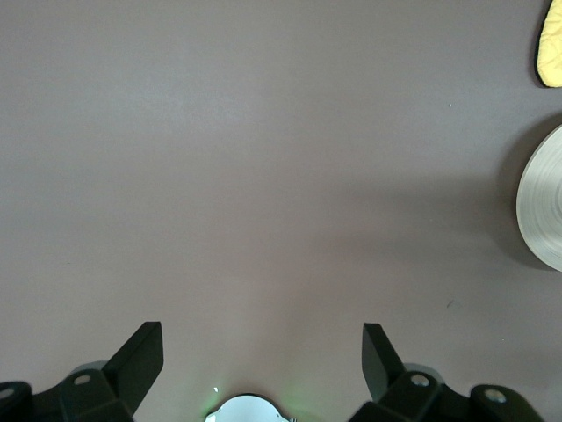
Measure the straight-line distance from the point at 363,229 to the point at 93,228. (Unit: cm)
51.7 centimeters.
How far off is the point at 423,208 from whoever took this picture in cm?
63.1 centimeters.
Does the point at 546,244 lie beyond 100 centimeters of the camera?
No.
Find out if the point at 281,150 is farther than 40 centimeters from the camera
Yes.
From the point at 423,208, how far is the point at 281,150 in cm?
28.4 centimeters.
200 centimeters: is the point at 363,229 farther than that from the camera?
No.
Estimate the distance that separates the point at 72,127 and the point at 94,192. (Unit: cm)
12.4 centimeters.
